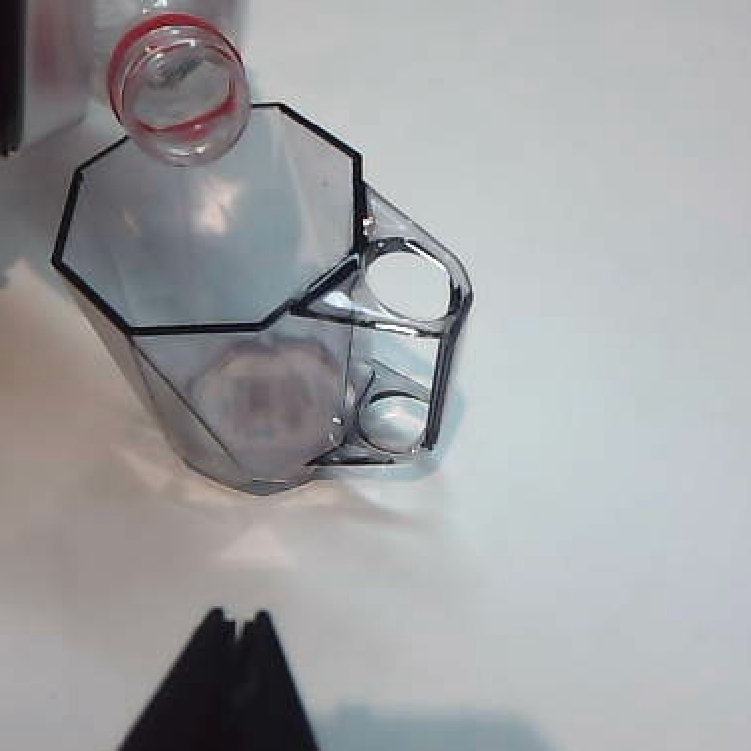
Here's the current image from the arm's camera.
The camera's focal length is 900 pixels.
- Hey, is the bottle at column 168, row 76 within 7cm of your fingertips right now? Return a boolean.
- False
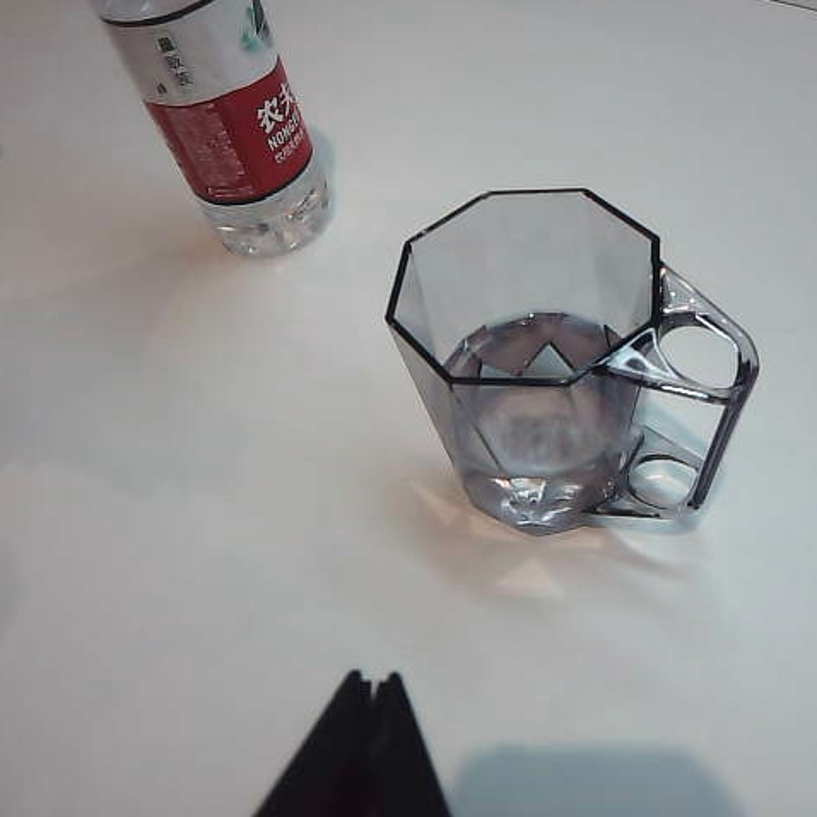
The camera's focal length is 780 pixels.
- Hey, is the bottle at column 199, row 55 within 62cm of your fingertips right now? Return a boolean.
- True
